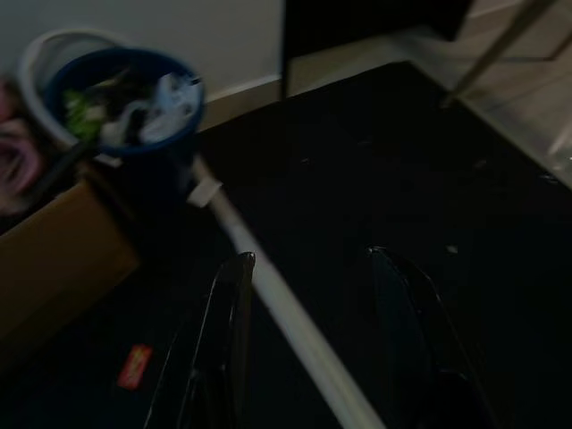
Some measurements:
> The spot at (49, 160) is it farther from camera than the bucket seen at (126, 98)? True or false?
False.
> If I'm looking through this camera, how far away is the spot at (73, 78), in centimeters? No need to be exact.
71cm.
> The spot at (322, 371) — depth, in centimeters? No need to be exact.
70cm.
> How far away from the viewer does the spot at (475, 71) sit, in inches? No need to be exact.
43in.
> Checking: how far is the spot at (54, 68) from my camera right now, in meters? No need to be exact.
0.71m.
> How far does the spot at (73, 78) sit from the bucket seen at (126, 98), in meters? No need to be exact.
0.10m.
